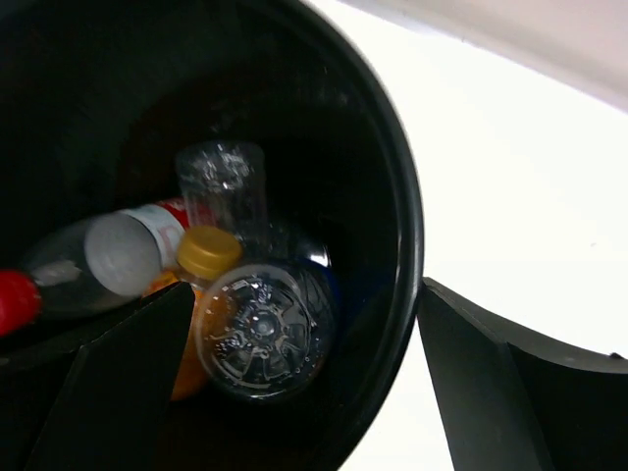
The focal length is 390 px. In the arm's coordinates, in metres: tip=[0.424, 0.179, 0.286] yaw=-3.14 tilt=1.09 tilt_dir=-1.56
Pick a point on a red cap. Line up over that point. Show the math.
Red cap: at (21, 299)
Spot straight below the gripper: (305, 293)
Error right in the image ≈ -0.144 m
Error up in the image ≈ -0.001 m
Image right, in the arm's axes = (cos(yaw), sin(yaw)) = (cos(-3.14), sin(-3.14)) = (-1.000, -0.002)
Image up, in the arm's axes = (-sin(yaw), cos(yaw)) = (0.002, -1.000)
Move = error right × image right + error up × image up = -0.144 × (-1.000, -0.002) + (-0.001) × (0.002, -1.000) = (0.144, 0.001) m
New position = tip + move = (0.424, 0.179) + (0.144, 0.001) = (0.568, 0.180) m
Distance to move = √(0.144² + 0.001²) = 0.144 m
Lined up before the move (within 0.02 m)? 0.144 ≥ 0.02, so no
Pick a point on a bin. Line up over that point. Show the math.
Bin: at (114, 83)
Spot straight below the gripper: (305, 293)
Error right in the image ≈ -0.112 m
Error up in the image ≈ 0.123 m
Image right, in the arm's axes = (cos(yaw), sin(yaw)) = (cos(-3.14), sin(-3.14)) = (-1.000, -0.002)
Image up, in the arm's axes = (-sin(yaw), cos(yaw)) = (0.002, -1.000)
Move = error right × image right + error up × image up = -0.112 × (-1.000, -0.002) + 0.123 × (0.002, -1.000) = (0.112, -0.123) m
New position = tip + move = (0.424, 0.179) + (0.112, -0.123) = (0.536, 0.056) m
Distance to move = √(0.112² + (-0.123)²) = 0.166 m
Lined up before the move (within 0.02 m)? 0.166 ≥ 0.02, so no
